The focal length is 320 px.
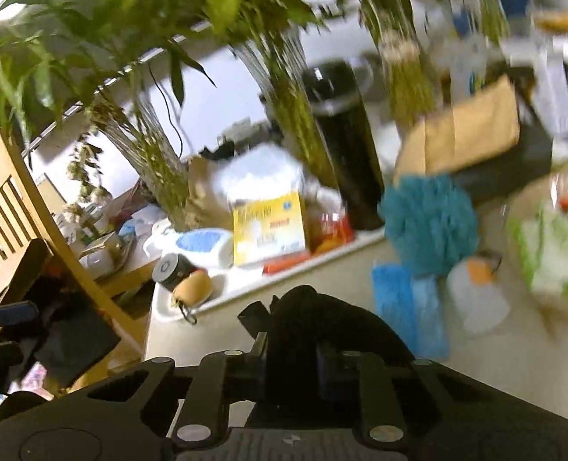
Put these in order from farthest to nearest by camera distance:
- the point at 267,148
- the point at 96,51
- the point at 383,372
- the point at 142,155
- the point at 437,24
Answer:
the point at 437,24
the point at 267,148
the point at 142,155
the point at 96,51
the point at 383,372

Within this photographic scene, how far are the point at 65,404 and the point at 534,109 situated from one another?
68.5 cm

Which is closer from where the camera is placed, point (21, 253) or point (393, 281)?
point (393, 281)

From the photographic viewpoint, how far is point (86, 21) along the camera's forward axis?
329mm

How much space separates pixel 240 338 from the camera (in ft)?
1.333

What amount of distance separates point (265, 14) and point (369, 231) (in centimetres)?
34.3

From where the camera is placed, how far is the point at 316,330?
0.398 ft

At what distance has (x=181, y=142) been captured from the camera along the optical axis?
104.6cm

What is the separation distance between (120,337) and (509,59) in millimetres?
945

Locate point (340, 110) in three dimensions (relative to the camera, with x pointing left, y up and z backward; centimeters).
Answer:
(-6.3, 13.8, -35.3)

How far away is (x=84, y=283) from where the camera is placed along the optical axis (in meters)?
0.654

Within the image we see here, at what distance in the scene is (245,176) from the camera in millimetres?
549

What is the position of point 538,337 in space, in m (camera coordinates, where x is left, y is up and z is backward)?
(-0.261, -0.102, -0.247)

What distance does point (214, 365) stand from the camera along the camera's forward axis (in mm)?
85

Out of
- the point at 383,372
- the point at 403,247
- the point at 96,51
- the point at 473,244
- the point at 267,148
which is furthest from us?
the point at 267,148

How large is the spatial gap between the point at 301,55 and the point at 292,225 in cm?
26.0

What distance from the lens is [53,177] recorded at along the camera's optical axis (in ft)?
3.321

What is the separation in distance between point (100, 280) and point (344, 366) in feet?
3.069

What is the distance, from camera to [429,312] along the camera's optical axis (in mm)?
316

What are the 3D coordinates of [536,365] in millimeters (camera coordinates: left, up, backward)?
(-247, -125, -229)

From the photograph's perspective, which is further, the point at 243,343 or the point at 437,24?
the point at 437,24

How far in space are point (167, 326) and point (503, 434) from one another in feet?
1.649

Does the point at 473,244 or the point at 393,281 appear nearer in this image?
the point at 473,244
